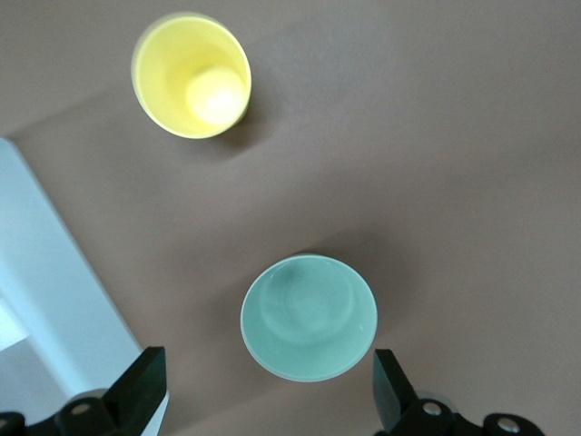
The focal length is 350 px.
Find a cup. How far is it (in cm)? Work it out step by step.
Pixel: (310, 309)
Endpoints: (241, 317), (377, 317)
Span in the image = 377 − 241 = 136 px
True span ≈ 12.5 cm
Depth = focal length × true span / span in the image = 350 × 12.5 / 136 = 32.2 cm
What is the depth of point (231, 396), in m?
0.373
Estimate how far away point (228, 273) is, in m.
0.345
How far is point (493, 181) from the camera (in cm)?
33.1
